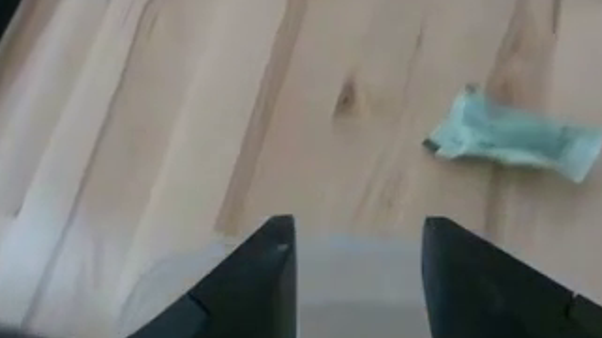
How much distance separates the camera from point [460, 179] (centimeters)? Reply in plain English.
It's roughly 22.9 centimeters from the lens.
Could you check if point [389, 106] is closer to the camera than 13 centimeters?
nope
need distance point [134, 260] to point [460, 179]
(in centimeters) Reply in plain English.
I'd say 15.2 centimeters.
Give me the range from the camera to point [162, 235]. (in centimeters) Reply in plain English.
About 28.2 centimeters.
Work out how far point [389, 106] is from point [100, 196]. (in centimeters) Reply in plain English.
Estimated: 15.5 centimeters.
Given point [49, 190] and point [452, 164], return the one farther from the camera. Reply in plain English.
point [49, 190]
Tell me if point [134, 260] is beyond 20 centimeters from the camera.
yep
Depth reading at point [100, 196] (centimeters)? Reply in plain English.
31.1 centimeters.
